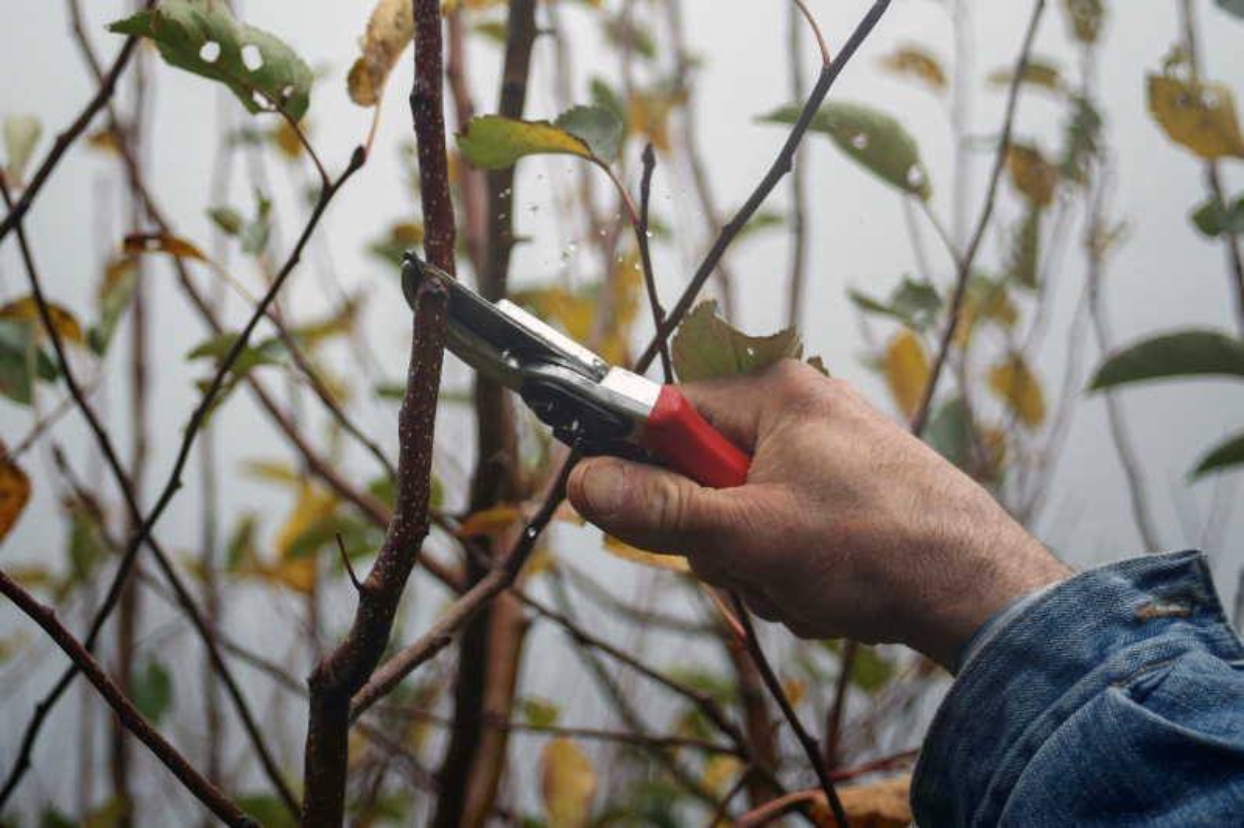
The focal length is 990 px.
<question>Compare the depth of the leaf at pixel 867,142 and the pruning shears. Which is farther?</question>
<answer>The leaf</answer>
